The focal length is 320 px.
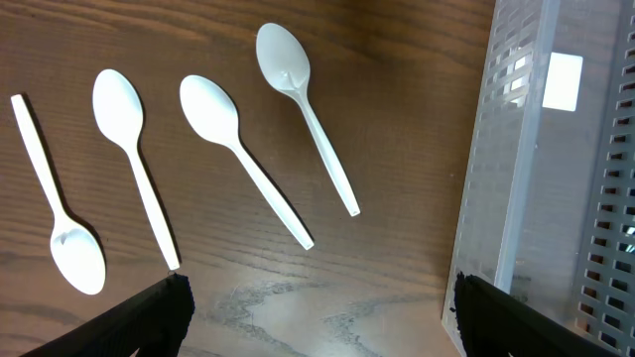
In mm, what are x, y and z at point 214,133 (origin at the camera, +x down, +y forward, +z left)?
(-36, 256, 84)

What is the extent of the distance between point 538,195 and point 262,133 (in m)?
0.230

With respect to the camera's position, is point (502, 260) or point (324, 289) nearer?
point (502, 260)

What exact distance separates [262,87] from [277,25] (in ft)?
0.167

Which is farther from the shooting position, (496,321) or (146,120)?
(146,120)

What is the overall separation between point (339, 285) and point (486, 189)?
133mm

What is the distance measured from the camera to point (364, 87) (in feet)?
0.849

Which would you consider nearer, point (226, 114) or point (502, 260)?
point (502, 260)

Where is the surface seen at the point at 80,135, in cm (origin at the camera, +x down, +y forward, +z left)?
(-3.5, 25.6, 19.2)

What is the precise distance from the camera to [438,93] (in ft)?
0.853

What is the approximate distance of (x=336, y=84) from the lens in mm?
258

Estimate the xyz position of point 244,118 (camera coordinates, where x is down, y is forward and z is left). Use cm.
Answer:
(-4.9, 25.8, 6.1)

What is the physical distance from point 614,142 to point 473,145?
0.355ft

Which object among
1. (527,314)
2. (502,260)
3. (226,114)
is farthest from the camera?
(226,114)

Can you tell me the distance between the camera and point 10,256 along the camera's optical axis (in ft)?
0.843

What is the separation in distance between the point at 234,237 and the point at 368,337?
13.7 cm

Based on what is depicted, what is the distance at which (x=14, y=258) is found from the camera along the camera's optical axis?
0.257m

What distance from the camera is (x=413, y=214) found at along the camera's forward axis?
0.861 ft

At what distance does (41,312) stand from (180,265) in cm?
11.9

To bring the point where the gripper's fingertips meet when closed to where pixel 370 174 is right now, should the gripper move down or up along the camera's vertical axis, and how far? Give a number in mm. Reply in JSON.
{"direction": "up", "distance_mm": 38}

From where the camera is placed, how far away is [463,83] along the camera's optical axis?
260mm

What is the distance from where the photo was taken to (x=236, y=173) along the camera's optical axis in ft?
0.849

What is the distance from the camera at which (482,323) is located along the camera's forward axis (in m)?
0.080

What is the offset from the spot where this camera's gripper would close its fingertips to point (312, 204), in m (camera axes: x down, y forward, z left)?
(-0.013, 0.165, 0.006)

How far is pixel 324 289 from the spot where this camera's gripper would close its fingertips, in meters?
0.177

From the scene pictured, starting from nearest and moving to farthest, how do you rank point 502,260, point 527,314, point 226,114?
point 527,314 < point 502,260 < point 226,114

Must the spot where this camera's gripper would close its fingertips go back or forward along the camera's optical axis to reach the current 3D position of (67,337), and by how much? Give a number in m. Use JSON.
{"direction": "back", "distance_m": 0.036}
